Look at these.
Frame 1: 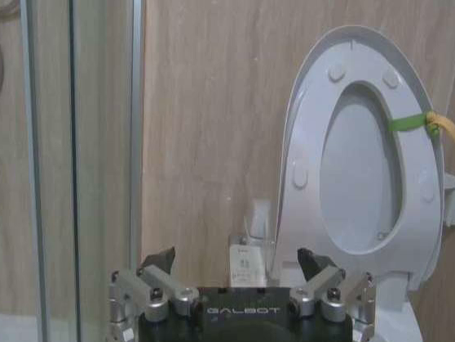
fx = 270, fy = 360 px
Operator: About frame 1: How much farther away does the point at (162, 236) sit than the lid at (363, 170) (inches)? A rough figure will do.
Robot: Approx. 12 in.
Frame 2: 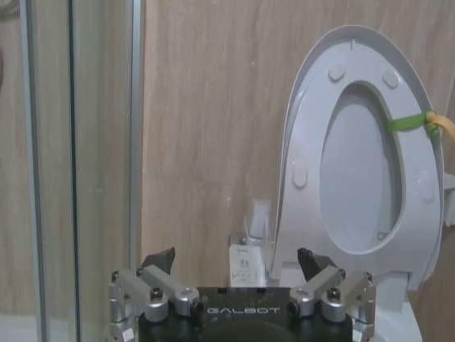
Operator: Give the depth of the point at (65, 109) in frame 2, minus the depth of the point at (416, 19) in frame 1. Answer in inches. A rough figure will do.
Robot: -14 in.
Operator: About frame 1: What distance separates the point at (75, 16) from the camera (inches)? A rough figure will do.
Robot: Approx. 21 in.
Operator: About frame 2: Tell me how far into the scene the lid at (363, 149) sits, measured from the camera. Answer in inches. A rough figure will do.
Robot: Approx. 26 in.
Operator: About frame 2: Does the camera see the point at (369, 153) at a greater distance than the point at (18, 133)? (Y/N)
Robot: N.
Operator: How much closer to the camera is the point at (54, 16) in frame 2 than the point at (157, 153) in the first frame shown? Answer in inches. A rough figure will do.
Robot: 16 in.
